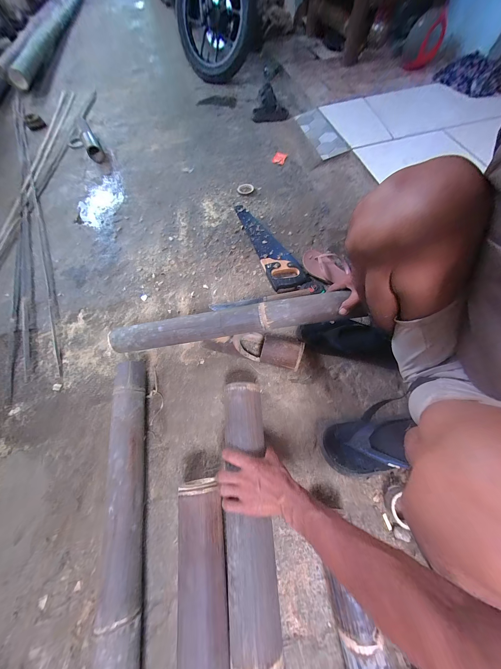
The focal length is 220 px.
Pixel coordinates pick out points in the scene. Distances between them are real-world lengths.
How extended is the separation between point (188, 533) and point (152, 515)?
0.13m

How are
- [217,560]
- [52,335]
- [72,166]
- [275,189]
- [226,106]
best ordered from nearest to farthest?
[217,560] → [52,335] → [275,189] → [72,166] → [226,106]

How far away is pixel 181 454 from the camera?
1.741 feet

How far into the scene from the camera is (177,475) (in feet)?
1.67

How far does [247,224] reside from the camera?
84.8cm

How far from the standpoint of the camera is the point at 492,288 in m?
0.21

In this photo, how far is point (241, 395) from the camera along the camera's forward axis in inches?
19.62

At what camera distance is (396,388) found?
1.814 feet

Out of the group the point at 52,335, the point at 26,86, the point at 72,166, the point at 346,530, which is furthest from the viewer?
the point at 26,86

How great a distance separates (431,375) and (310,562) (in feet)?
1.42

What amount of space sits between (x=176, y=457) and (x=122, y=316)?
46.2 centimetres

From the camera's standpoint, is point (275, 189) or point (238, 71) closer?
point (275, 189)

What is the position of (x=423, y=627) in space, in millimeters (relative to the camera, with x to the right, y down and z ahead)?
(159, 268, 200)

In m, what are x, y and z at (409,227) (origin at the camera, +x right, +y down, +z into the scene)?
(0.152, -0.102, 0.208)

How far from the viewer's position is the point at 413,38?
41.75 inches

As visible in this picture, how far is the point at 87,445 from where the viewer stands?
0.55 meters

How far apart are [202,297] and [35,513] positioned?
660 mm

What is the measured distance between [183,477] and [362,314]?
0.57 m

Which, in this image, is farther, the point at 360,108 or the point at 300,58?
the point at 300,58

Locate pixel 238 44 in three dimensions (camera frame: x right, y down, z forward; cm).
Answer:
(-6.9, -160.1, 120.8)

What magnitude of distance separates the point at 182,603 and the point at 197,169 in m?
1.37

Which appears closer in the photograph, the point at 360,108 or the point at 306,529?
the point at 306,529

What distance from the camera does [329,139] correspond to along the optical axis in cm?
94.5
